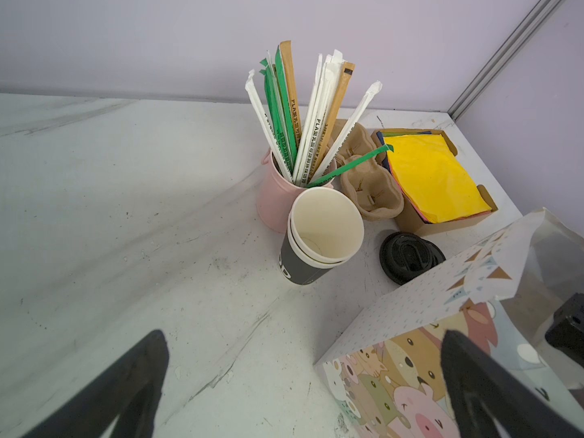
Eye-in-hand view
How far does the loose black lid sit from the gripper fingertips in meters? Answer: 0.390 m
Is the fingertip distance to the bag stand nested lidless cups shorter than 0.2 m? Reply YES or NO. Answer: NO
